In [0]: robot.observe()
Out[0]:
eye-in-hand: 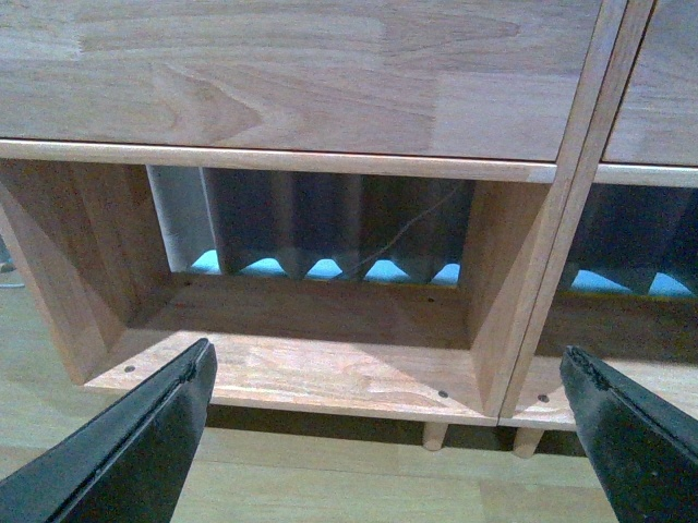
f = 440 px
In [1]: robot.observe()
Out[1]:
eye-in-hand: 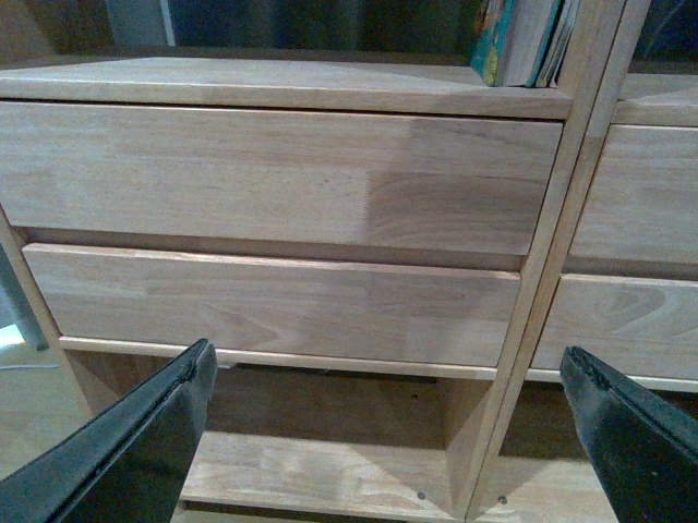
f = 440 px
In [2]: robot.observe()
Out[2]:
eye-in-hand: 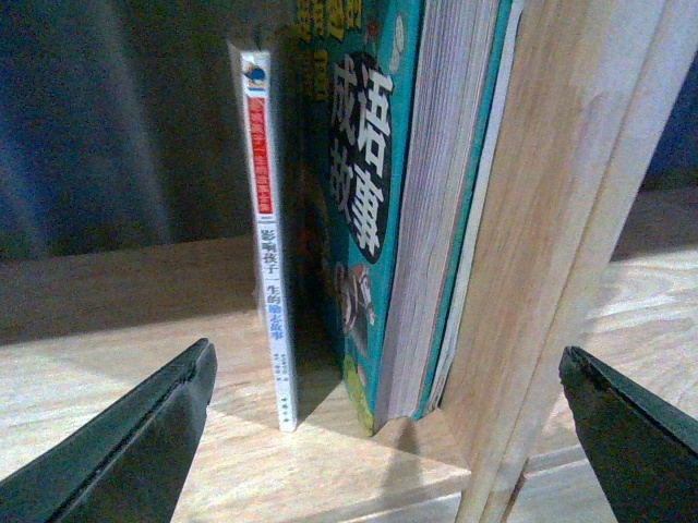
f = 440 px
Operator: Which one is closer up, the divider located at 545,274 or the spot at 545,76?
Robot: Between the divider located at 545,274 and the spot at 545,76, the one closer to the camera is the spot at 545,76.
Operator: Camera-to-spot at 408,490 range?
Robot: The distance between the lens and the spot at 408,490 is 23.2 cm.
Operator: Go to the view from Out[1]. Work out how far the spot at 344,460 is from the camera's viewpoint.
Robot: The spot at 344,460 sits 79.2 cm from the camera.
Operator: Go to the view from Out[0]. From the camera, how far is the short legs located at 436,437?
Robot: The short legs located at 436,437 are at a depth of 66.2 cm.
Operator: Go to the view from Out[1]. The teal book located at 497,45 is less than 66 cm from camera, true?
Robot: yes
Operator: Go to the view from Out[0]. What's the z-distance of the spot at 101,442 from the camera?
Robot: Measured from the camera, the spot at 101,442 is 6.7 cm away.
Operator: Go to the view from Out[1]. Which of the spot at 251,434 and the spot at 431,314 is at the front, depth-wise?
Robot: Between the spot at 251,434 and the spot at 431,314, the one closer to the camera is the spot at 431,314.
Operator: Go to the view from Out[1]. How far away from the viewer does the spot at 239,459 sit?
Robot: Relative to the camera, the spot at 239,459 sits at a depth of 78.6 cm.
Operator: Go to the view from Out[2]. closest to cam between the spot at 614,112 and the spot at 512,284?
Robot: Of the spot at 614,112 and the spot at 512,284, the one in front from the camera's view is the spot at 614,112.
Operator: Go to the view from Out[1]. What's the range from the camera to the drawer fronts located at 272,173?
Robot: Looking through the camera, the drawer fronts located at 272,173 are about 40.2 cm away.
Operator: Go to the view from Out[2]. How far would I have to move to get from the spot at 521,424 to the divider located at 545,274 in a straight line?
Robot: The Euclidean distance from the spot at 521,424 to the divider located at 545,274 measures 9.7 cm.
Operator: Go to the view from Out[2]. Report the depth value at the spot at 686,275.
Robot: The spot at 686,275 appears at a camera distance of 41.0 cm.
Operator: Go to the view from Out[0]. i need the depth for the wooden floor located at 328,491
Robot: The wooden floor located at 328,491 appears at a camera distance of 62.7 cm.
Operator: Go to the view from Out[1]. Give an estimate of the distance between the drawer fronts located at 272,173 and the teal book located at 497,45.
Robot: The segment joining the drawer fronts located at 272,173 and the teal book located at 497,45 has a length of 23.1 cm.
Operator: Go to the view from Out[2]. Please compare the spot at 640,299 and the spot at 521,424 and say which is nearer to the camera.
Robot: Comparing the spot at 640,299 with the spot at 521,424, the nearer to the camera is the spot at 521,424.
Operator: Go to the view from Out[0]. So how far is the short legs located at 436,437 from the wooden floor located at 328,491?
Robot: The distance from the short legs located at 436,437 to the wooden floor located at 328,491 is 17.9 cm.
